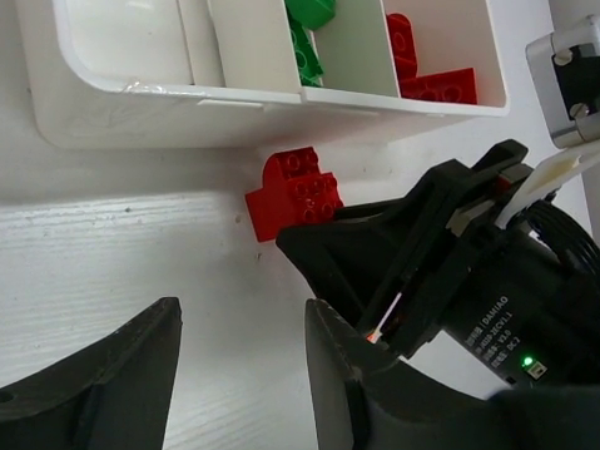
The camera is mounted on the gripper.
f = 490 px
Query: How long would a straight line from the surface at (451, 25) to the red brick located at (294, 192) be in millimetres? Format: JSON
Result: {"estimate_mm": 195}
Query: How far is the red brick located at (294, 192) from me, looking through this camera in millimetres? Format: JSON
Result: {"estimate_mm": 274}
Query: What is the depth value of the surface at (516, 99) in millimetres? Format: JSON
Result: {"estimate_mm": 585}
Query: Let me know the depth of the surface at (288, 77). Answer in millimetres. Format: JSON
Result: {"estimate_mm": 257}
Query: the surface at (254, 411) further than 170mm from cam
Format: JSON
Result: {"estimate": true}
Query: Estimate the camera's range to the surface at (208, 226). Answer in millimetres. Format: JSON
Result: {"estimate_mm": 286}
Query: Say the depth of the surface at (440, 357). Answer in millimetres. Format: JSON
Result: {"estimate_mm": 409}
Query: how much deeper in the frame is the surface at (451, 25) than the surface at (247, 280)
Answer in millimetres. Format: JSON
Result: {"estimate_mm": 74}
